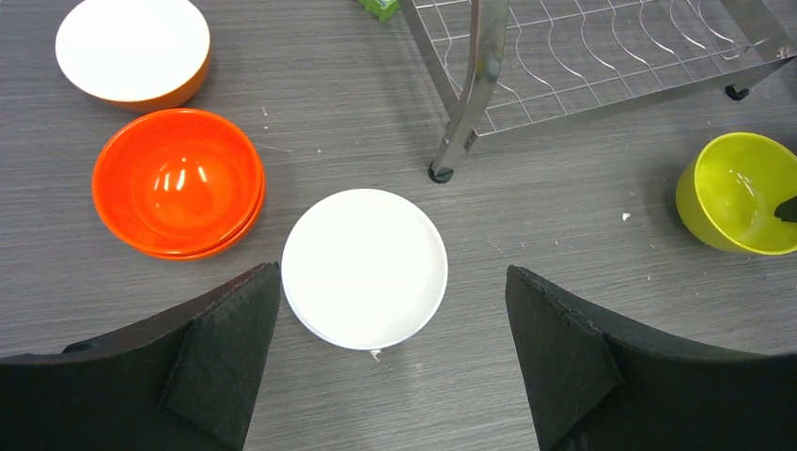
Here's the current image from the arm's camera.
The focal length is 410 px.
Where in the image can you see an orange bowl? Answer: (179, 183)
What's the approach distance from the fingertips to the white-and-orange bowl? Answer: Estimated 256 mm.
